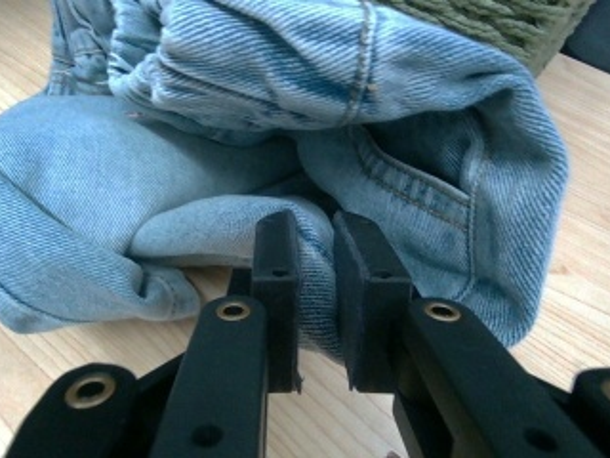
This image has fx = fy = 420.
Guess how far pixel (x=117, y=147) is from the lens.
Roughly 14.4 cm.
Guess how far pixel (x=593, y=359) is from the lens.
Roughly 21.3 cm.
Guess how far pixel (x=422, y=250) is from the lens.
Roughly 11.6 cm.
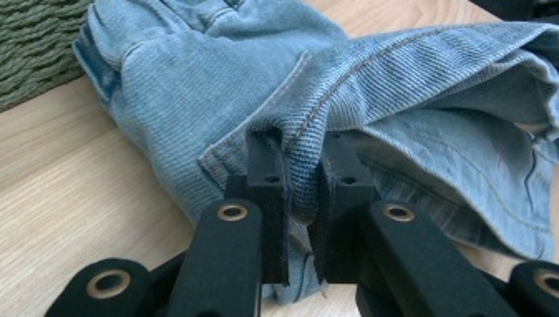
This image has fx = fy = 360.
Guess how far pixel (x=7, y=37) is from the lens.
Roughly 16.9 cm.
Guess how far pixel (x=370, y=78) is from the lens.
Roughly 12.4 cm.
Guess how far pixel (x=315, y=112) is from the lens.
Roughly 9.9 cm.
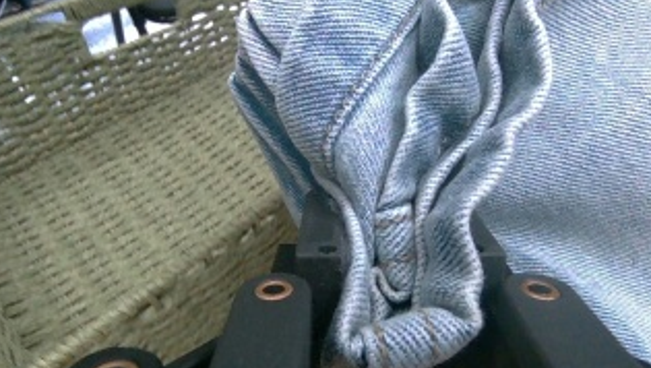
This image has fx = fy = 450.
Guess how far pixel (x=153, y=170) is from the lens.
Roughly 37.6 cm.
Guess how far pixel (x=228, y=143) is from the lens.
Roughly 39.3 cm.
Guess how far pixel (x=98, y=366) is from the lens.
Roughly 6.0 cm.
